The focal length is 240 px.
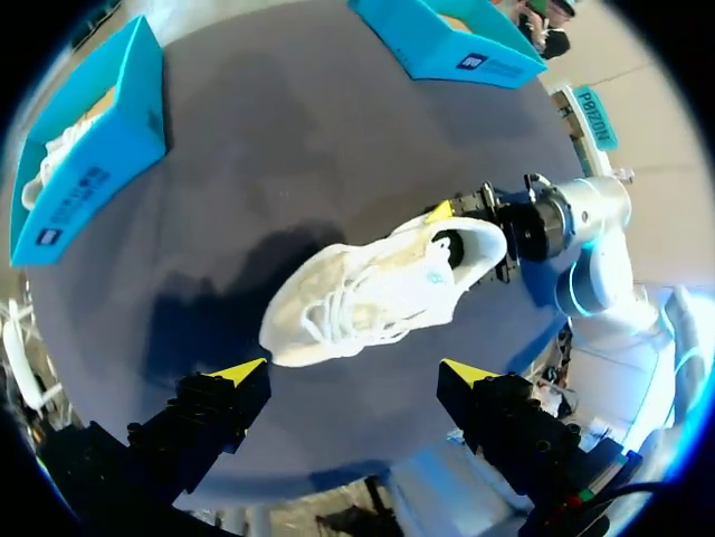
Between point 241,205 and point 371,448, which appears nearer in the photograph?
point 241,205

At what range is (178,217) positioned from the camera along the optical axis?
0.773 ft

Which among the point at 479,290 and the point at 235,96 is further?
the point at 479,290

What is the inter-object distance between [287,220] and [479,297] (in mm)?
316

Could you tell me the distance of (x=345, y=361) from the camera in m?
0.30

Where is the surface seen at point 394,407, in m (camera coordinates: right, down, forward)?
(0.063, 0.212, 0.329)

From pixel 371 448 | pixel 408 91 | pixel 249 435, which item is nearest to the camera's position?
pixel 249 435

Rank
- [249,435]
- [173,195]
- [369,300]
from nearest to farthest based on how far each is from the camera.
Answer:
[369,300], [173,195], [249,435]

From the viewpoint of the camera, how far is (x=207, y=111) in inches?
8.96

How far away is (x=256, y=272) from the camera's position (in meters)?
0.27

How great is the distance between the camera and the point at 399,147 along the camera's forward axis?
30.2 centimetres

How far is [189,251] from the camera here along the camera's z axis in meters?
0.24

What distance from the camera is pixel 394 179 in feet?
0.99

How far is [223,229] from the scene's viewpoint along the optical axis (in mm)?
254

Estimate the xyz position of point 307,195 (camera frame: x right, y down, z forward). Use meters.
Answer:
(-0.059, -0.098, 0.277)

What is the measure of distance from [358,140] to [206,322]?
314 millimetres

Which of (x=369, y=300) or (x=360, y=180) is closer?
(x=369, y=300)

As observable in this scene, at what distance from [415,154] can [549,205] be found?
0.658 ft

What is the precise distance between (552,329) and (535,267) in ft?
0.66

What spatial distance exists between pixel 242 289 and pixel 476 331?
0.36 m

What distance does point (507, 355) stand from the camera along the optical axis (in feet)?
1.27

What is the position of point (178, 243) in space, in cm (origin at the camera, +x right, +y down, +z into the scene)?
(-22.7, -4.0, 23.9)

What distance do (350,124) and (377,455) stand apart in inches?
21.21
